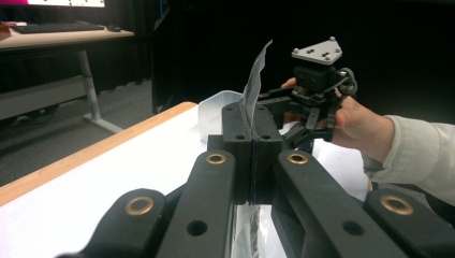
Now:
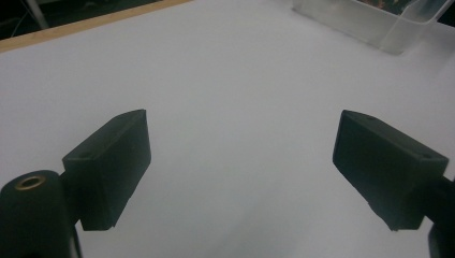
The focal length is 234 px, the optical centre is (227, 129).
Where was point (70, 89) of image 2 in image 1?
out of view
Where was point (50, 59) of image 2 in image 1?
out of view
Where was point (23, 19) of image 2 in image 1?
out of view
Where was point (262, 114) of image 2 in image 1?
out of view
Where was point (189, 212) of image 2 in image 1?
out of view
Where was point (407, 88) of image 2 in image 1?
hidden
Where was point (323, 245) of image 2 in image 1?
out of view
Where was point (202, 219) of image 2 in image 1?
out of view
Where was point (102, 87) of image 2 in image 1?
out of view
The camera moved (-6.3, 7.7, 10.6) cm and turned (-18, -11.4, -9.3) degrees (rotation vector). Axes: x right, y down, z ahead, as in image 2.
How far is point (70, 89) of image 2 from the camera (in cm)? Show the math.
Same point in image 1: out of view, so can't triangulate
Estimated depth ≈ 25.1 cm
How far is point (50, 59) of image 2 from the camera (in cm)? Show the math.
Same point in image 1: out of view, so can't triangulate
Estimated depth ≈ 28.3 cm
